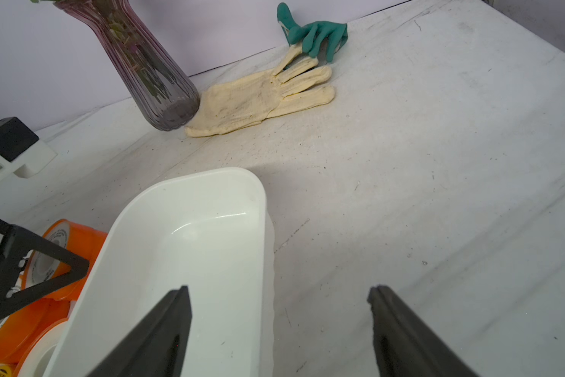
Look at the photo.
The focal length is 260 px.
- Which of the teal glove at (314, 32) or the orange-rimmed plastic sealing tape spool at (75, 237) could be slid right, as the camera sees it, without getting any closer to the other?
- the teal glove
- With view-space z negative in front of the camera, would the orange-rimmed plastic sealing tape spool at (75, 237) or the teal glove at (314, 32) have a z of greater magnitude? Answer the orange-rimmed plastic sealing tape spool at (75, 237) or the teal glove at (314, 32).
- the teal glove
- If a detector's box for the teal glove at (314, 32) landed squarely on the orange-rimmed plastic sealing tape spool at (75, 237), is the box displaced to the left or right of where it belongs?
- left
